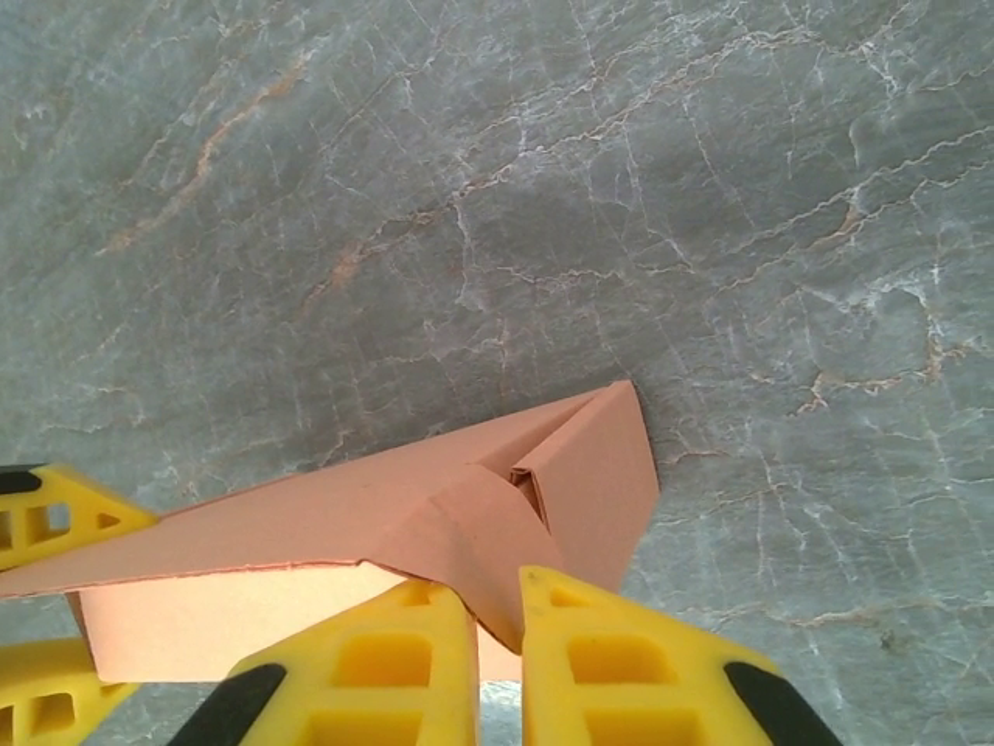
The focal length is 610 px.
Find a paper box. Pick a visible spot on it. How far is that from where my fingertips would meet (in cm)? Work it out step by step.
Where the fingertips would meet: pixel (505, 596), depth ≈ 9.3 cm
Paper box: pixel (550, 485), depth ≈ 13.2 cm
Forward = object depth - fingertip depth = 13.2 - 9.3 = 3.9 cm
Right of the fingertips ≈ 1.0 cm
Down from the fingertips ≈ -1.0 cm
Distance = √(forward² + right² + down²) = √(3.9² + 1.0² + (-1.0)²) = 4.1 cm
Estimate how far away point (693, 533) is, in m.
0.200
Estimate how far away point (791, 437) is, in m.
0.188
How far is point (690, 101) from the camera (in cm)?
20.5
